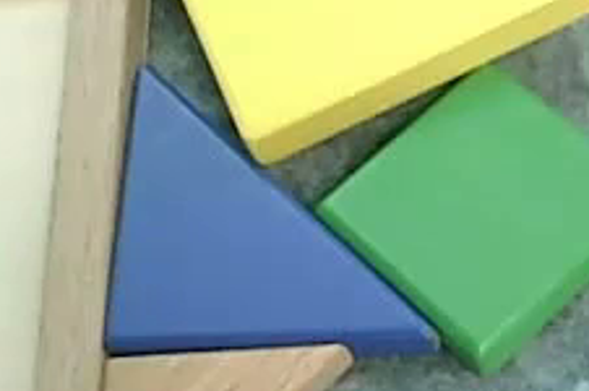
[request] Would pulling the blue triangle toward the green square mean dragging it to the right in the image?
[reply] Yes
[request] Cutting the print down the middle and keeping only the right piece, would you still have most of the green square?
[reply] Yes
